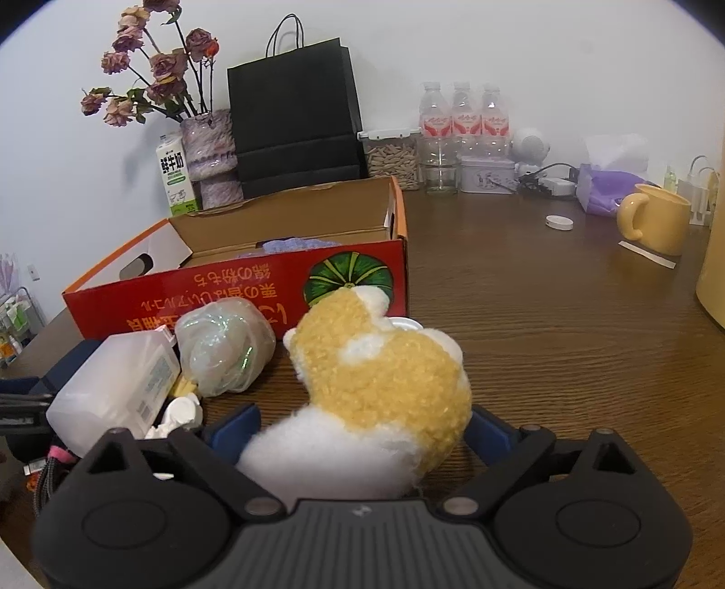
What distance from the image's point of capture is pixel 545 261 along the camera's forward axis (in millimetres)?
322

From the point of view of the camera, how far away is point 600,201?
44.6 cm

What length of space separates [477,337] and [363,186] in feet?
0.853

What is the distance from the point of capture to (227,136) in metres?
0.648

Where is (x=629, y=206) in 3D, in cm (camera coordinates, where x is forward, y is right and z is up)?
(32.7, 34.6, 12.6)

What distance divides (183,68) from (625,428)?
82.0cm

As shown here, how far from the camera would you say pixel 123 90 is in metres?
0.662

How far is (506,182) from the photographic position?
1.906 ft

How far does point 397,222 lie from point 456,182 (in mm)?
436

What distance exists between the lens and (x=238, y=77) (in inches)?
22.43

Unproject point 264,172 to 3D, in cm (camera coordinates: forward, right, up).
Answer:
(66.1, -20.5, 26.0)

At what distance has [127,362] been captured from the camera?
0.555ft

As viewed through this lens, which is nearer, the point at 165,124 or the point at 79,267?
the point at 165,124

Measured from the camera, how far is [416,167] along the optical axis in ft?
2.048

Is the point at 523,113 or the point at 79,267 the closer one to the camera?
the point at 523,113

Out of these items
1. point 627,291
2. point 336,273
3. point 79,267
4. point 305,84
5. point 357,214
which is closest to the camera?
point 336,273

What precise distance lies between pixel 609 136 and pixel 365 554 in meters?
0.676
